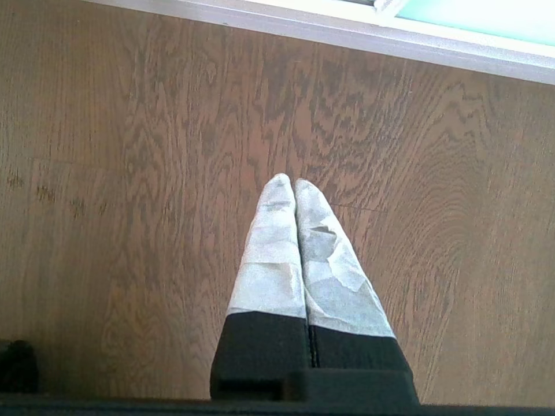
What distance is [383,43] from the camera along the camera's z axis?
1.586 ft

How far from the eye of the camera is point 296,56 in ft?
1.654

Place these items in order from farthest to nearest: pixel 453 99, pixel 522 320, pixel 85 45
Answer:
pixel 522 320 → pixel 453 99 → pixel 85 45

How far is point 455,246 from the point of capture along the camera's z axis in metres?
0.562

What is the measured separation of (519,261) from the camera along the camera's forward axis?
22.66 inches

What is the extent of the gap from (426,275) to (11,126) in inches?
24.68

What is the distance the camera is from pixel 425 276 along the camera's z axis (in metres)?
0.564

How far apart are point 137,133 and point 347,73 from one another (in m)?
0.299

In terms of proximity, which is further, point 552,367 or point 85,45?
point 552,367

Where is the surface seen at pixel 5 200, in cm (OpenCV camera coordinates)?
(-38.0, -1.1, 49.4)

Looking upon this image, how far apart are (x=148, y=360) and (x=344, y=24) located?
0.531 m

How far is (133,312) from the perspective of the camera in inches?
20.84

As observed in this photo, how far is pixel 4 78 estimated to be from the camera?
0.476m

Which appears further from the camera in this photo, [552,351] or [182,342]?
[552,351]

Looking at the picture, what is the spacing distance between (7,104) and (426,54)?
1.851 feet

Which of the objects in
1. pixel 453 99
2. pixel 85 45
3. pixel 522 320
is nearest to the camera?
pixel 85 45

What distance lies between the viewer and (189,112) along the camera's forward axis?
50.2 centimetres

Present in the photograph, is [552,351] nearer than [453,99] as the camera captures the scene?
No

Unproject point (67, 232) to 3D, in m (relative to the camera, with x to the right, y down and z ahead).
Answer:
(-0.297, 0.035, 0.507)

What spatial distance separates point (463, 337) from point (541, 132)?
0.325m

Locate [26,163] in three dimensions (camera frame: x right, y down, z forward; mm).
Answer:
(-347, -62, 491)

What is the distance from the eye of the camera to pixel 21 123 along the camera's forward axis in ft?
1.589

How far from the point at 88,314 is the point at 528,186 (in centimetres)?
67.0
